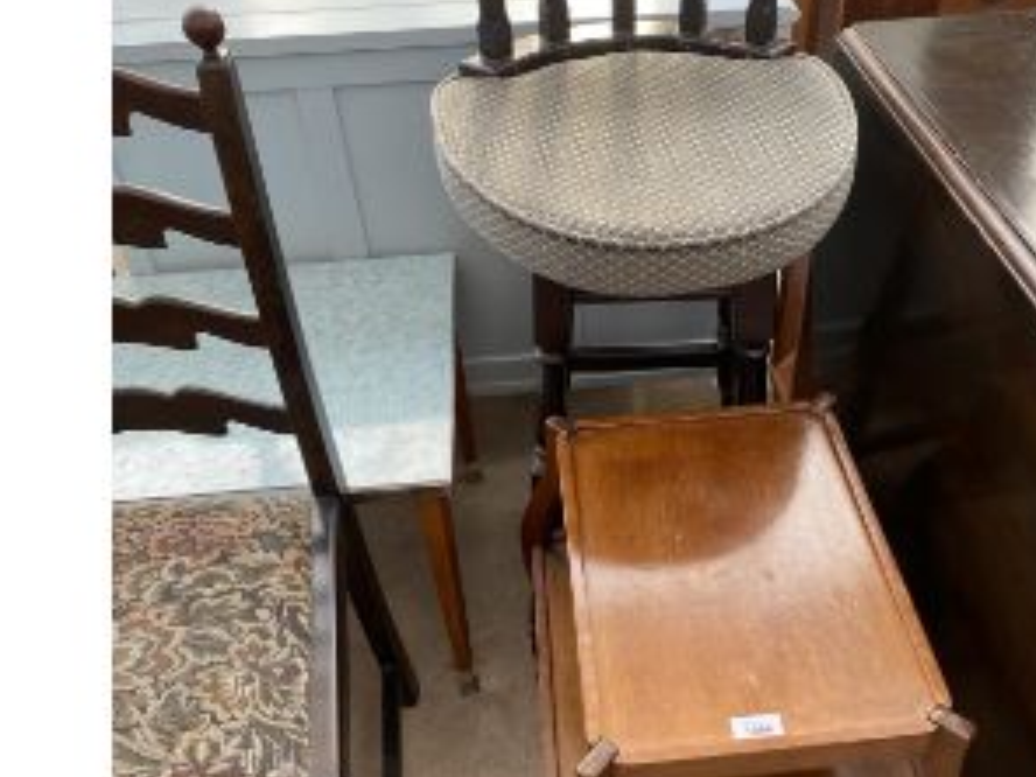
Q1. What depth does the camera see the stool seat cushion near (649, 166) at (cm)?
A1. About 120.5 centimeters

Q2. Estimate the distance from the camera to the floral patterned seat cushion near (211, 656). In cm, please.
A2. About 114.3 centimeters

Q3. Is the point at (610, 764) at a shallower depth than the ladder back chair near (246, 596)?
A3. Yes

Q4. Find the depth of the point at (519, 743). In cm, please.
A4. About 164.1 centimeters

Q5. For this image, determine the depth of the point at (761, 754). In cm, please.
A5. About 102.0 centimeters

